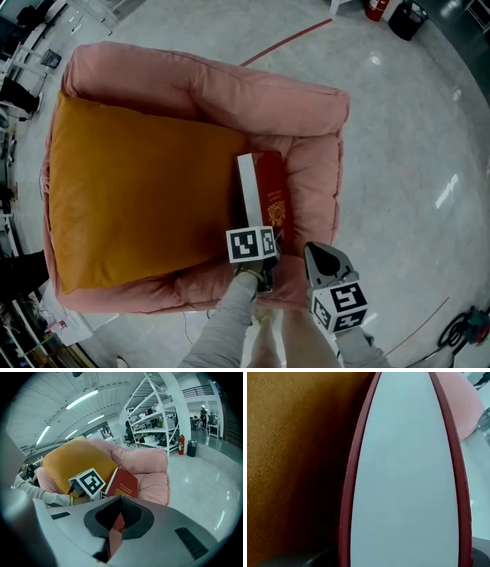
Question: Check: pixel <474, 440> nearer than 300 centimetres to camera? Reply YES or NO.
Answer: YES

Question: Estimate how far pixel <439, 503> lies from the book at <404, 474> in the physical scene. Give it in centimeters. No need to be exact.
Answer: about 3 centimetres

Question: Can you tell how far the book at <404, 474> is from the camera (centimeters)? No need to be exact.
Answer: about 6 centimetres

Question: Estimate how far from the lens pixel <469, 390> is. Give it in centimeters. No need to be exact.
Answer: about 15 centimetres

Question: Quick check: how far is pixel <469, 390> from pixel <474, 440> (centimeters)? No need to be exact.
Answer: about 155 centimetres

